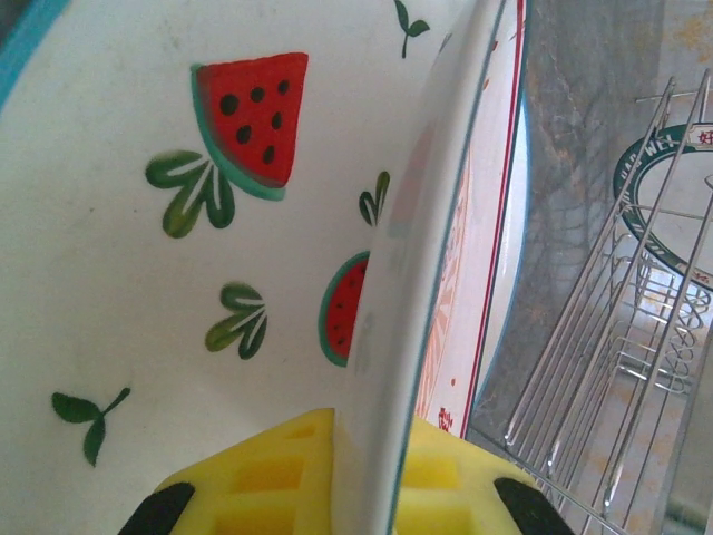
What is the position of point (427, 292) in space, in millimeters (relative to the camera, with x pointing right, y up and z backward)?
(9, -3, -50)

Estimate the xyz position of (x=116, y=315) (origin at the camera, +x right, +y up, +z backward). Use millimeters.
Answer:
(-47, -10, -88)

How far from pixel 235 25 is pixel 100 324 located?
6.7cm

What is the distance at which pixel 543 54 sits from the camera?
23.0cm

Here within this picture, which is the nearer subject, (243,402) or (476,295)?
(243,402)

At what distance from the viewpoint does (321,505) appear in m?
0.06

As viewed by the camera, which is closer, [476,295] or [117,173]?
[117,173]

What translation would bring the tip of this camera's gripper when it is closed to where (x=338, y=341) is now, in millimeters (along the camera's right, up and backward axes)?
(-5, 11, -48)

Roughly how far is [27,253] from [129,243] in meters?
0.02

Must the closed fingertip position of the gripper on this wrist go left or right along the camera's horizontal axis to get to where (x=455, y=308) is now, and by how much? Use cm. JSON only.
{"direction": "right", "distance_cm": 3.9}

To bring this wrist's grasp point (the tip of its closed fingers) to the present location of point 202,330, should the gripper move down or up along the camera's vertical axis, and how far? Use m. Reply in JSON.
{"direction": "up", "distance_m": 0.020}

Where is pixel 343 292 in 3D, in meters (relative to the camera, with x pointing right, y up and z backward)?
(-0.002, -0.008, -0.138)

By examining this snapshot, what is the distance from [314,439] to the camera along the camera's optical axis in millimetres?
76

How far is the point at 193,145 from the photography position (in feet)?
0.30

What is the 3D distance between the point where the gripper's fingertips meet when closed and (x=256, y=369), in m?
0.04

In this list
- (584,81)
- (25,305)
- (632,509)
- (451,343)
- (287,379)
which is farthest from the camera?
(632,509)

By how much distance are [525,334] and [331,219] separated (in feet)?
0.78

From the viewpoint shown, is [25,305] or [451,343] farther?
[451,343]

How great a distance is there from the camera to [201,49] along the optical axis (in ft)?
0.29

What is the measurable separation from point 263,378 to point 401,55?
0.10 metres

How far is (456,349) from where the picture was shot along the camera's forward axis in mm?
178

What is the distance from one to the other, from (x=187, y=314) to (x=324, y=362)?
0.171 ft

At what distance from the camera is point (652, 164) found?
0.35 metres

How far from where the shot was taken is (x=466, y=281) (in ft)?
0.56

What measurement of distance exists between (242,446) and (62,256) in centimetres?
4.7

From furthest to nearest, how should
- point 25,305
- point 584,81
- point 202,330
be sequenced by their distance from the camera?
point 584,81
point 202,330
point 25,305

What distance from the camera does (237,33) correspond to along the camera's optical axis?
92mm
